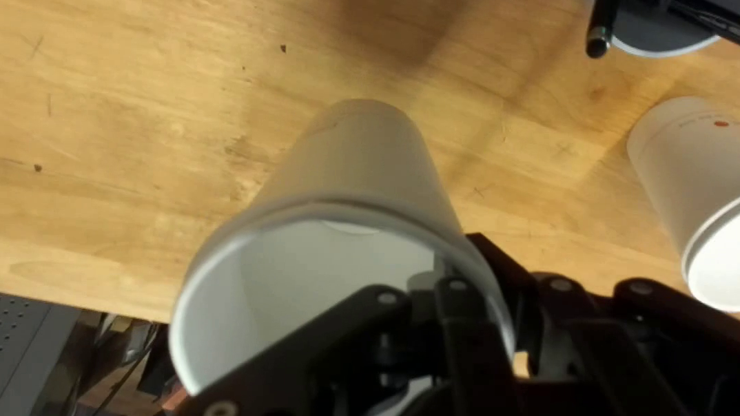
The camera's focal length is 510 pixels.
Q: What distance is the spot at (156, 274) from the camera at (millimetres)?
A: 421
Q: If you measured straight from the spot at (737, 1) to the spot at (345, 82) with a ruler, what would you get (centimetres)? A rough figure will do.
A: 20
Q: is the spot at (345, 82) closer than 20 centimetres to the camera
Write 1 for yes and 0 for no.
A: 0
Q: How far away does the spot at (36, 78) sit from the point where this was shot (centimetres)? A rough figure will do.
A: 30
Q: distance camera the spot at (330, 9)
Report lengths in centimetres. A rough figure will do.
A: 28
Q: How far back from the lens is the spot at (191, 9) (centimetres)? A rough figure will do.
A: 28
